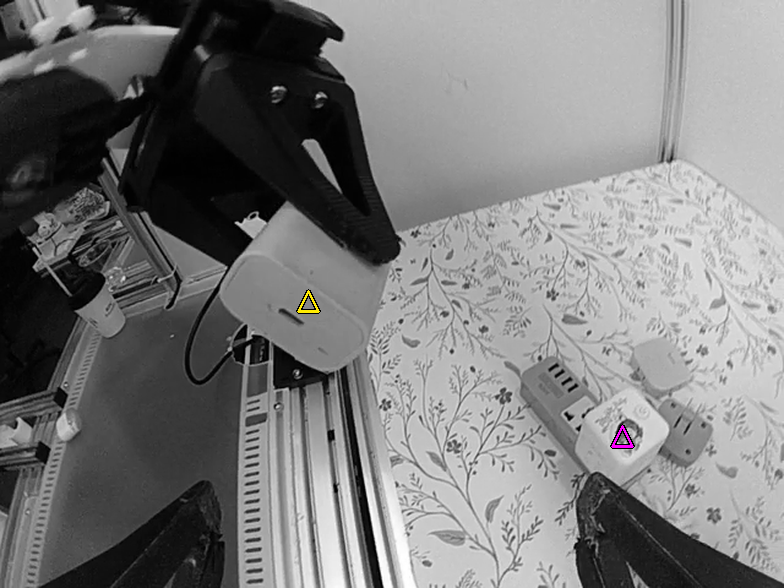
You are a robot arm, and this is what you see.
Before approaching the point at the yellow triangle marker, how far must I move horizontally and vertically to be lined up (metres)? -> left by 0.023 meters, up by 0.040 meters
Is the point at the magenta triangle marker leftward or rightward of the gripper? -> right
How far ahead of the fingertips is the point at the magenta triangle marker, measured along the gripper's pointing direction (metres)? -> 0.138 meters
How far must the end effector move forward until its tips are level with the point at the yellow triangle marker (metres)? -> 0.032 meters
